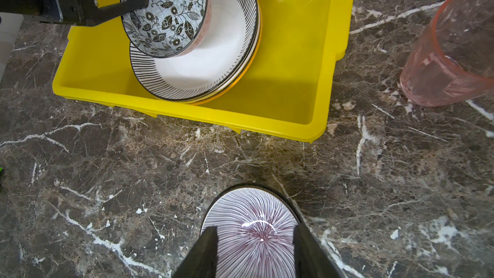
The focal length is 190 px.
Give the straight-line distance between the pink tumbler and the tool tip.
Approximately 30 centimeters.
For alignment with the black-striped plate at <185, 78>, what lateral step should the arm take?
Left: 10 centimeters.
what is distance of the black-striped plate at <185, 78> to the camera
Approximately 29 centimeters.
